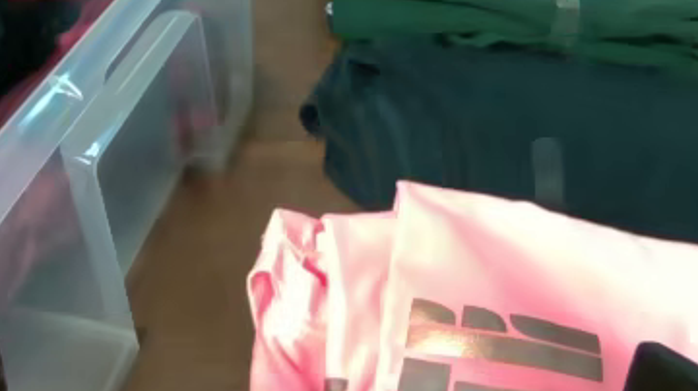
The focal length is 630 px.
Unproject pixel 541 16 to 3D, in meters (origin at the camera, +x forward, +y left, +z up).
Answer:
(0.360, -0.110, 0.103)

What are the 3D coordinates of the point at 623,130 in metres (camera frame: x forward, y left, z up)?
(0.295, -0.126, 0.030)

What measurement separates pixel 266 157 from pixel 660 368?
25.7cm

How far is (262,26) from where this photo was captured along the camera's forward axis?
1.377 feet

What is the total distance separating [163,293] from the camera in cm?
27.5

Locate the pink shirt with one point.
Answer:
[532, 339]

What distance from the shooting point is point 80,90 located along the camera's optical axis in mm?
184

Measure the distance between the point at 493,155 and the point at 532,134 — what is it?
0.023 metres

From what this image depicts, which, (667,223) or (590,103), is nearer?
(667,223)

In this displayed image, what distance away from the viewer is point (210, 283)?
10.94 inches

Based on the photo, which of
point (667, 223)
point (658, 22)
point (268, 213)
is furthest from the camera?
point (658, 22)

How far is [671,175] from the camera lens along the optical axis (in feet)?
0.911

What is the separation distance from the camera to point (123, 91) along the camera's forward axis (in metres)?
0.204

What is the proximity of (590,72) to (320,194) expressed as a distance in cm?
15.4

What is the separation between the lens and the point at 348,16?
37.2cm

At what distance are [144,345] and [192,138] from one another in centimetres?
10.2

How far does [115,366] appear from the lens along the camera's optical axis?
250 mm
